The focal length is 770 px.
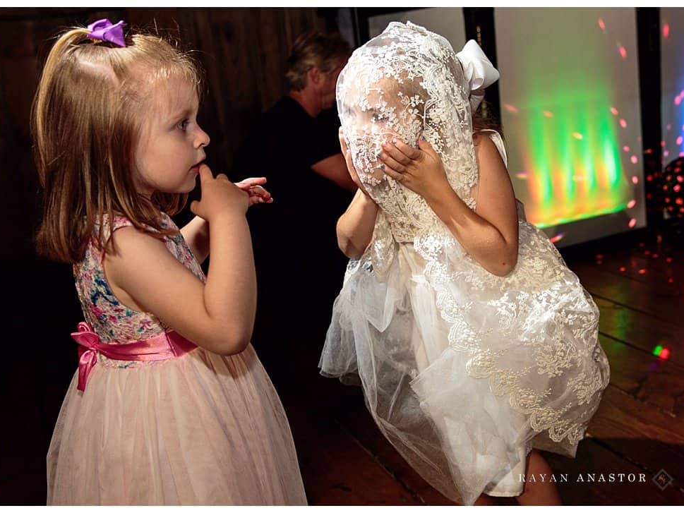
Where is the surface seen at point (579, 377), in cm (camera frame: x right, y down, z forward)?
(46, 24, 150)

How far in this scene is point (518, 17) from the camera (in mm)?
3622

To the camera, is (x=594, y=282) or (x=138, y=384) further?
(x=594, y=282)

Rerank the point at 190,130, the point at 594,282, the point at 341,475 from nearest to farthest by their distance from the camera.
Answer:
the point at 190,130 → the point at 341,475 → the point at 594,282

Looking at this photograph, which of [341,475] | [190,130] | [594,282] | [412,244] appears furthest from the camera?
[594,282]

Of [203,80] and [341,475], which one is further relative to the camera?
[341,475]

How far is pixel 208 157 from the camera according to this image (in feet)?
14.8

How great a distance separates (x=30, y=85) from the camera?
14.4 ft

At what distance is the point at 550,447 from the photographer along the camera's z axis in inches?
62.8

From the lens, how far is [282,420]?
1481mm

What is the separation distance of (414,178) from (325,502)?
40.4 inches

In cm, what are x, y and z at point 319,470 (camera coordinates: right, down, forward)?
(-6, 61, 217)

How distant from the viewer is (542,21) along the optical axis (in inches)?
145

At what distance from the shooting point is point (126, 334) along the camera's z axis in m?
1.29

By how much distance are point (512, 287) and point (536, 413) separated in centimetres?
26

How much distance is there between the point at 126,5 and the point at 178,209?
285 centimetres

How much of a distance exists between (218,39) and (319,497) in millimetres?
3084

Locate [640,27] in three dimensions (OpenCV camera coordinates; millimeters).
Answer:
(1505, -1156, 3874)

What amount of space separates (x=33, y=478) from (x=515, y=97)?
8.74 ft

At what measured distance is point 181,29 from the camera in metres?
4.14

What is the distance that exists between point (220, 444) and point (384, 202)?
549 mm

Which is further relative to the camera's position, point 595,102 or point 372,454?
point 595,102

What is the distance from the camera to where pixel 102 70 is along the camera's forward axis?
120cm
